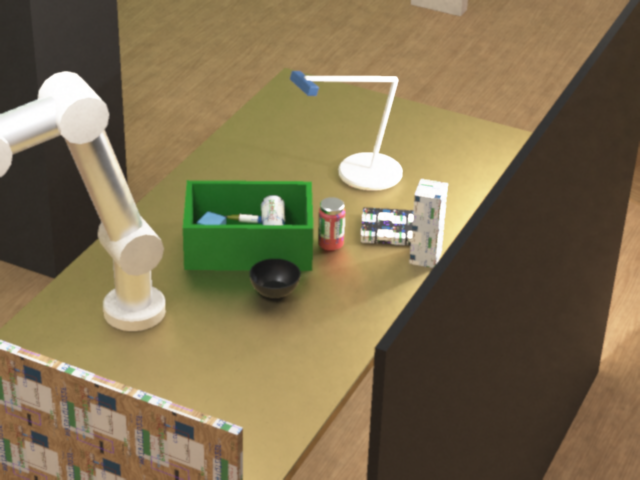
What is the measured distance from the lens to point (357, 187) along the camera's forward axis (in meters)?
3.723

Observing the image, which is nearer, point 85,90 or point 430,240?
point 85,90

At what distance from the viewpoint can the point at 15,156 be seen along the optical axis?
4.408 metres

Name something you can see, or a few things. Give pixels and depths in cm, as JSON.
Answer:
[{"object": "bowl", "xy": [274, 277], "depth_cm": 339.5}, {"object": "box", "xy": [428, 223], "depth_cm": 339.2}]

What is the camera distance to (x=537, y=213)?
117.90 inches

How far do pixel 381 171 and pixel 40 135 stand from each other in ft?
3.738

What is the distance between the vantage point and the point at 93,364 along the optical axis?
10.302ft

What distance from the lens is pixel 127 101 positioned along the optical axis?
554.3cm

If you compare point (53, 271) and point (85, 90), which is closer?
point (85, 90)

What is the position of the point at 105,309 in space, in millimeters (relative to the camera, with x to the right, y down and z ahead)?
(-474, 154, 3245)

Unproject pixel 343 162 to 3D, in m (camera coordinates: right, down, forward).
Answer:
(0.061, -0.200, 3.797)

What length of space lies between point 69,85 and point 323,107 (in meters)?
1.275

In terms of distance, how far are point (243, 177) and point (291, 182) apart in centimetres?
26.7

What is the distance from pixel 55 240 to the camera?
4543mm

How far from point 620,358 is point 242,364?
5.321 ft

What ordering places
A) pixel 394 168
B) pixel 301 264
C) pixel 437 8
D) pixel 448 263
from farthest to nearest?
pixel 437 8 → pixel 394 168 → pixel 301 264 → pixel 448 263

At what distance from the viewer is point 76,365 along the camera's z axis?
3136 mm

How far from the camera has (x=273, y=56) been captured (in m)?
5.867
